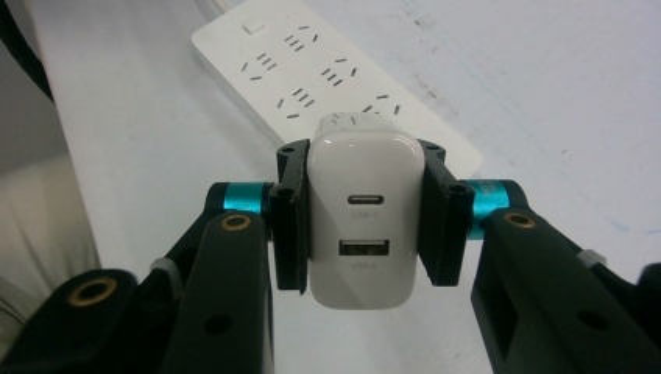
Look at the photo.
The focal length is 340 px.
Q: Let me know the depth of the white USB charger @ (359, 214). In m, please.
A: 0.098 meters
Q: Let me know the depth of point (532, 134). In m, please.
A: 0.244 meters
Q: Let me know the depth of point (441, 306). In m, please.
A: 0.202 meters
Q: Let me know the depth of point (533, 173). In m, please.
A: 0.232 meters
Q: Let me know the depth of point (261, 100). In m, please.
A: 0.228 meters
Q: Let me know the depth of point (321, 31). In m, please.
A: 0.249 meters
